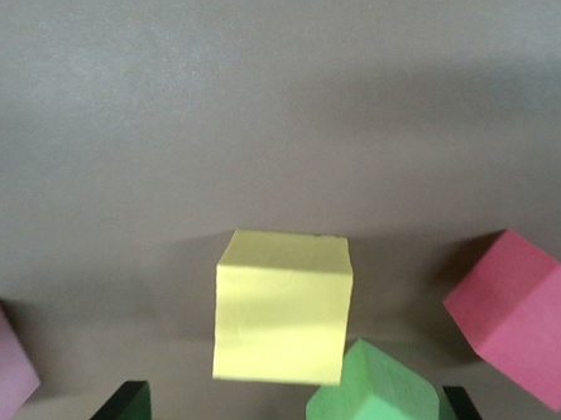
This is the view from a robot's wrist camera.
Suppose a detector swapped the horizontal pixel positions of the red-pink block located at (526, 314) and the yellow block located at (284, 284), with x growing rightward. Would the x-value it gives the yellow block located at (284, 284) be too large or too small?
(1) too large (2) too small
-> 1
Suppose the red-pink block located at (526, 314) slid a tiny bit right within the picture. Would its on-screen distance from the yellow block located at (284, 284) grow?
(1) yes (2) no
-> 1
